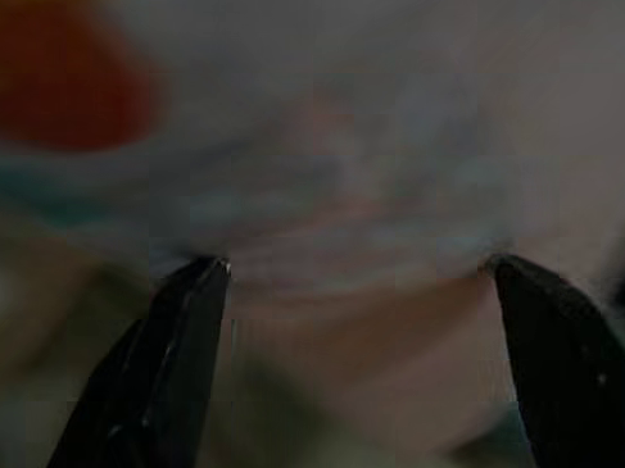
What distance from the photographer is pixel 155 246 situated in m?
0.101

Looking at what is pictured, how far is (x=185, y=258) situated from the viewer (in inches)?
3.95

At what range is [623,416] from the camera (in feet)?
0.227

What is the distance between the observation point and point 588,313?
0.282 ft

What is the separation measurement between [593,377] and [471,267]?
36 mm

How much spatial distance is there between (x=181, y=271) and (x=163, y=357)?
0.021m

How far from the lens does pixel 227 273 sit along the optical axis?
10.0cm

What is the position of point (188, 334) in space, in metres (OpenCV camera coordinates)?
(-0.021, 0.016, 0.087)

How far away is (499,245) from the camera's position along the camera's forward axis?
0.106 metres

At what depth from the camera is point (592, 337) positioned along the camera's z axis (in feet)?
0.265

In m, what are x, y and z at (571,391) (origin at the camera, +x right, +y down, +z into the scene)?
(0.040, 0.025, 0.082)

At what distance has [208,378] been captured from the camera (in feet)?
0.329

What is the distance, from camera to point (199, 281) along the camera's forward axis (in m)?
0.096

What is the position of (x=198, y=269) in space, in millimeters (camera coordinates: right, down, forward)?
(-21, 7, 97)

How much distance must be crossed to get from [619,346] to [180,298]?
7.1 centimetres
